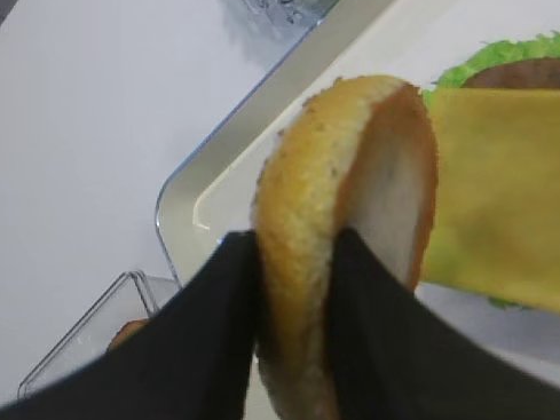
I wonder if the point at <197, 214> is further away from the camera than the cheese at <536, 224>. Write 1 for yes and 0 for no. 1
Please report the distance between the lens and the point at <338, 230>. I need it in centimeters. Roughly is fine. Approx. 11 cm
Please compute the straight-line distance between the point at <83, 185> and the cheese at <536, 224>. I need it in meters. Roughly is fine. Approx. 0.37 m
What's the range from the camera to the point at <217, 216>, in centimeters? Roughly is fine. Approx. 37 cm
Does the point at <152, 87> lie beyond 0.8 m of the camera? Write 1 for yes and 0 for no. 0
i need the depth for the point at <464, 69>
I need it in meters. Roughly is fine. Approx. 0.26 m
